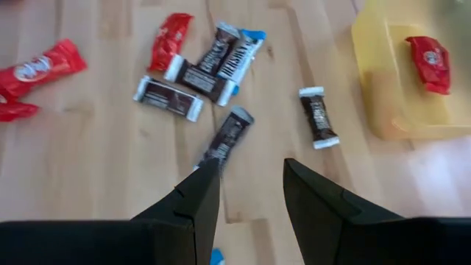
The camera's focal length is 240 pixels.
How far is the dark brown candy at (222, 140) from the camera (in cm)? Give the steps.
Real size: about 2.2 cm
Edge pixels: (215, 136), (232, 147)
Size in pixels = sqrt((232 - 215)^2 + (147 - 136)^2) = 20 px
Distance = focal length * real size / size in pixels = 240 * 2.2 / 20 = 26.4 cm
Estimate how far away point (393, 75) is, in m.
0.237
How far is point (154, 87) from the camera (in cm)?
27.1
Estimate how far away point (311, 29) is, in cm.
32.3
